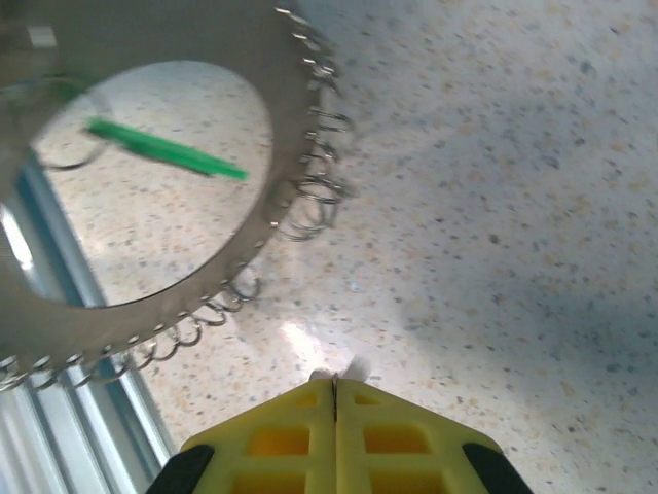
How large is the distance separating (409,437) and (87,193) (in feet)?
0.80

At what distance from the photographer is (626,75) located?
0.492 feet

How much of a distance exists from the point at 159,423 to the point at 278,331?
0.09 metres

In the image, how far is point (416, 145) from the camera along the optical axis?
175 mm

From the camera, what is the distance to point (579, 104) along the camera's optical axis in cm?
15.5

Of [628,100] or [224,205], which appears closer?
[628,100]

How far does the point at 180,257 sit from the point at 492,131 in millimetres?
164

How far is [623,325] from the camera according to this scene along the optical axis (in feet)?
0.48

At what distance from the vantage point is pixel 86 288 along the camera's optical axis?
238 mm

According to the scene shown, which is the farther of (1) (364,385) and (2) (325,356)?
(2) (325,356)

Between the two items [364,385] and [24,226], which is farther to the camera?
[24,226]

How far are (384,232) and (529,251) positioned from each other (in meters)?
0.06

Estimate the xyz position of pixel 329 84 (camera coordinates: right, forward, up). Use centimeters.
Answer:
(0.0, 19.1, 7.9)

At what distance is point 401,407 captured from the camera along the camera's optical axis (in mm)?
75

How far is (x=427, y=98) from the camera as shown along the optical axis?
175mm

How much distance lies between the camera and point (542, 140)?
159mm

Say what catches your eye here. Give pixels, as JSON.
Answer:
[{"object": "keyring", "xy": [175, 31]}, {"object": "green key", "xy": [165, 149]}]

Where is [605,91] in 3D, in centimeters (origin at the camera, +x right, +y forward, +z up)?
(10.5, 15.2, 6.1)
